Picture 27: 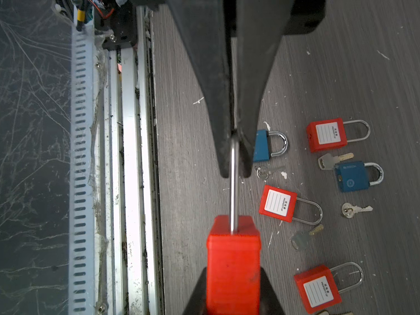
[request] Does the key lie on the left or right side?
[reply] right
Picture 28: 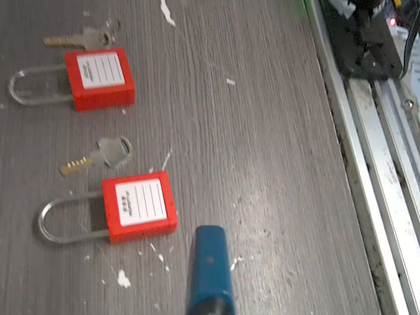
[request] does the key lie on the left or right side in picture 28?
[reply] left
